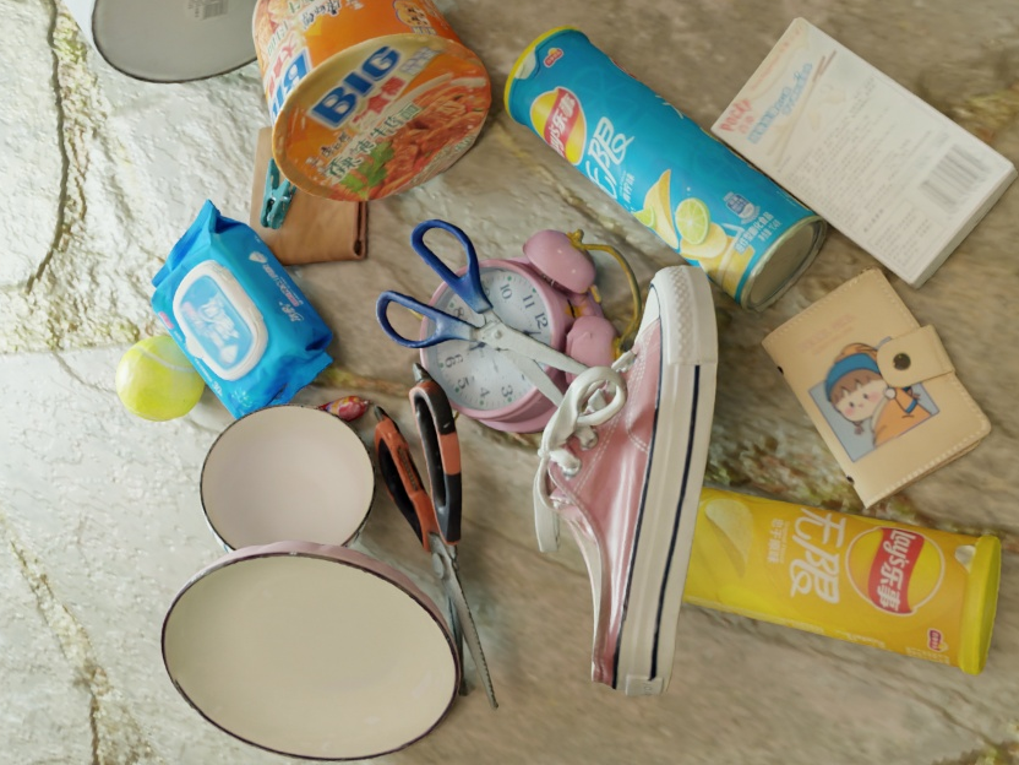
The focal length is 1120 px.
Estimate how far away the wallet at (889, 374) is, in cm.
63.7
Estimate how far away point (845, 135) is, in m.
0.64
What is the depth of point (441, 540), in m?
0.72
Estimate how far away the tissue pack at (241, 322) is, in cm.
82.5
